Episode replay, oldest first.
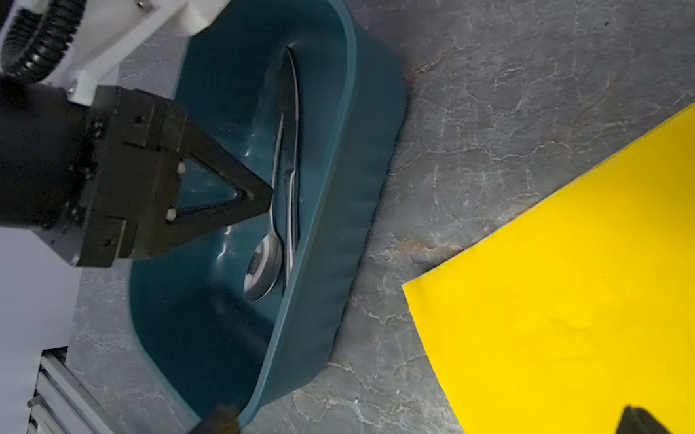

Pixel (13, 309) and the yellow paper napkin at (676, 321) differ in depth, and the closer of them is the yellow paper napkin at (676, 321).
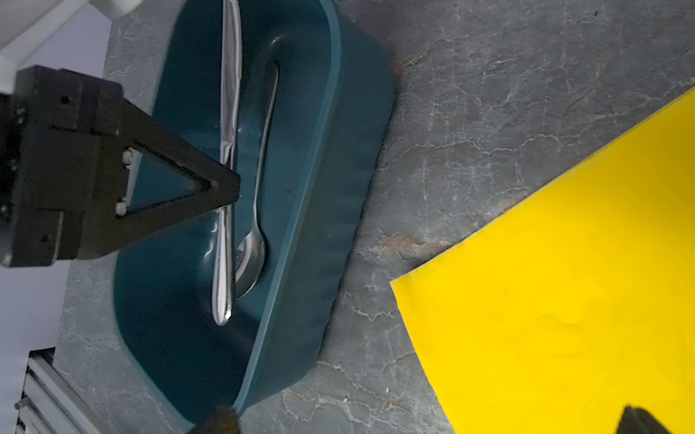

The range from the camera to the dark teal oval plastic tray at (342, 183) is 0.251m.
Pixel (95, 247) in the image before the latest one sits 0.190m from the camera.
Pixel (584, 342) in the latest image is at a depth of 0.189m.
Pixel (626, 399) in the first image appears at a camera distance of 0.182m.
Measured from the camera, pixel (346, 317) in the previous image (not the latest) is 0.299m away.
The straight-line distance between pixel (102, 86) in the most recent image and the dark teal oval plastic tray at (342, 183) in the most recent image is 0.115m.
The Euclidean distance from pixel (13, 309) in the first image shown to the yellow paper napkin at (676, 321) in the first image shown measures 0.671m.
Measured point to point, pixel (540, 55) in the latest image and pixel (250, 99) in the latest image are 0.229m apart.
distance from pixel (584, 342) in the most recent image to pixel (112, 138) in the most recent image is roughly 0.217m
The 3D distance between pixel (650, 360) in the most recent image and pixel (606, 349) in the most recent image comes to 0.017m.
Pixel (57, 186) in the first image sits 0.198m from the camera.
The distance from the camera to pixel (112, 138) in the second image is 0.198m.
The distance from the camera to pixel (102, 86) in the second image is 0.186m.
